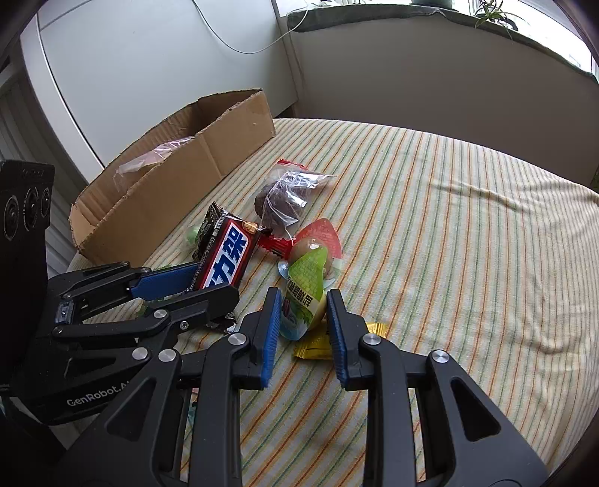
distance between the yellow foil sachet at pixel 318,343 and the striped bench cloth at pixel 449,262 (inches): 3.8
the yellow foil sachet at pixel 318,343/point 322,178 closer to camera: yellow foil sachet at pixel 318,343
depth of the green-and-white jelly cup at pixel 305,290 (inches): 4.3
point 451,208 camera range (inches): 5.9
the striped bench cloth at pixel 449,262 depth from viewpoint (inches): 5.0
estimated depth of point 459,269 (inches): 4.8
point 286,378 distance from lens (inches): 4.1
